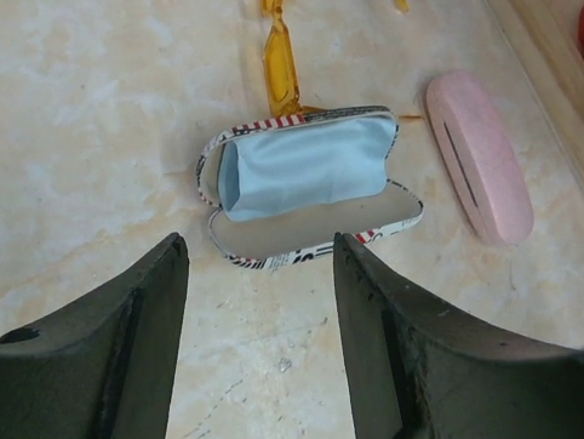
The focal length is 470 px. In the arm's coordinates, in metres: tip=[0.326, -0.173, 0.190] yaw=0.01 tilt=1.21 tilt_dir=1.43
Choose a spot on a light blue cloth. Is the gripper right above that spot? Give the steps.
Light blue cloth: at (274, 171)
Going straight down, the gripper lands at: (164, 292)
Offset right in the image: about 0.061 m
Offset up in the image: about 0.076 m
Image right, in the arm's axes = (cos(yaw), sin(yaw)) = (cos(0.01), sin(0.01)) = (1.000, 0.010)
Image up, in the arm's axes = (-sin(yaw), cos(yaw)) = (-0.010, 1.000)
Move = offset right * image right + offset up * image up = 0.061 * (1.000, 0.010) + 0.076 * (-0.010, 1.000) = (0.060, 0.077) m
New position = tip + move = (0.326, -0.173) + (0.060, 0.077) = (0.386, -0.096) m
Length of the move = sqrt(0.060^2 + 0.077^2) = 0.098 m
Lined up (within 0.02 m)? 0.098 >= 0.02, so no
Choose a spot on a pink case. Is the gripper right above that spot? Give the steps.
Pink case: at (482, 165)
Going straight down, the gripper lands at: (164, 292)
Offset right in the image: about 0.248 m
Offset up in the image: about 0.107 m
Image right, in the arm's axes = (cos(yaw), sin(yaw)) = (cos(0.01), sin(0.01)) = (1.000, 0.010)
Image up, in the arm's axes = (-sin(yaw), cos(yaw)) = (-0.010, 1.000)
Move = offset right * image right + offset up * image up = 0.248 * (1.000, 0.010) + 0.107 * (-0.010, 1.000) = (0.247, 0.109) m
New position = tip + move = (0.326, -0.173) + (0.247, 0.109) = (0.573, -0.064) m
Length of the move = sqrt(0.247^2 + 0.109^2) = 0.270 m
Lined up (within 0.02 m)? 0.270 >= 0.02, so no
